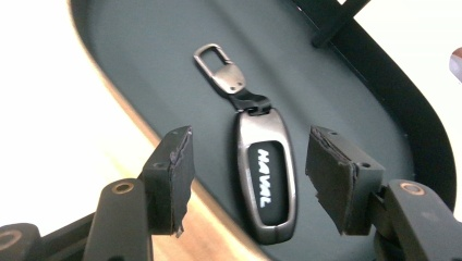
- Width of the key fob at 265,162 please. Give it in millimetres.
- 34mm
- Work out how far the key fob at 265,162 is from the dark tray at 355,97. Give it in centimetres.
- 9.8cm
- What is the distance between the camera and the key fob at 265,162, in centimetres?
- 15.2cm
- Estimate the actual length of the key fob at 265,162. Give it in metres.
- 0.081m
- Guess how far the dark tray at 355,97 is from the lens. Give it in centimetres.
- 18.8cm
